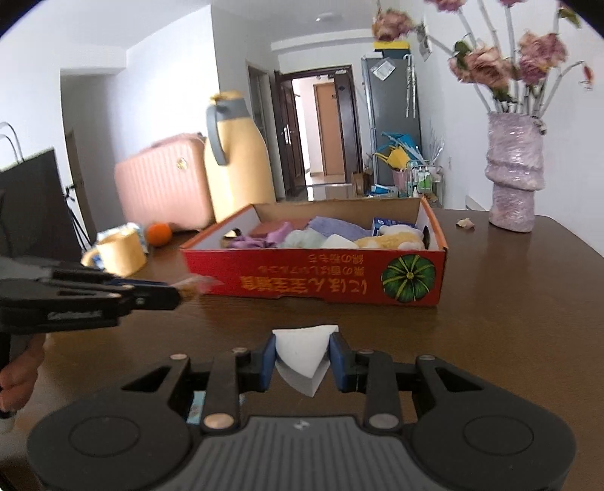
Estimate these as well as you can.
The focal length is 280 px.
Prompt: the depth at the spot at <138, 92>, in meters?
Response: 2.490

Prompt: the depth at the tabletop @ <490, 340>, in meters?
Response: 0.229

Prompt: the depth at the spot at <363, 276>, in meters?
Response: 0.297

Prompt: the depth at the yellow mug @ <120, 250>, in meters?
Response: 0.473

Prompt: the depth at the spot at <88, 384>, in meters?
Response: 0.231

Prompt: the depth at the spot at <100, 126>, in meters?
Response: 2.798

